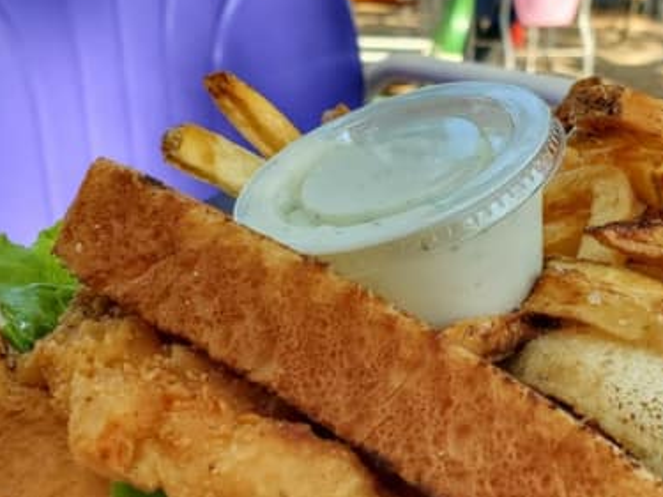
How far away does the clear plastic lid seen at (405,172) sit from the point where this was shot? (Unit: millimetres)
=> 303 millimetres
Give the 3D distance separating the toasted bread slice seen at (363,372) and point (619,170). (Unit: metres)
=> 0.107 metres
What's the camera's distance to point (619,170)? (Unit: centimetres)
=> 33.7 centimetres
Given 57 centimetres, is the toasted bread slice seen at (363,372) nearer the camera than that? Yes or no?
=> yes
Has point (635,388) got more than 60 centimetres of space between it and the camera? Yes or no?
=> no
